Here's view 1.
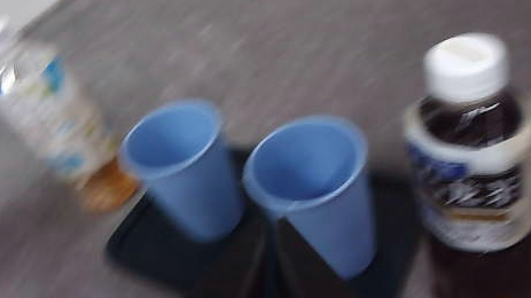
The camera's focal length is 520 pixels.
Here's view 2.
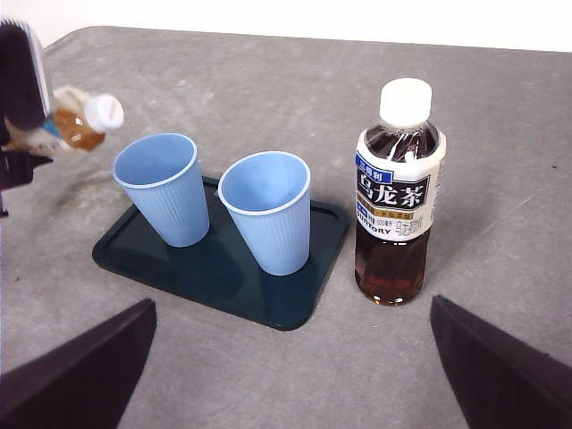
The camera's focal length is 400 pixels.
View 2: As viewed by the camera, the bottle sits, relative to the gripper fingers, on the right.
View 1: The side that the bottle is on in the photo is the right.
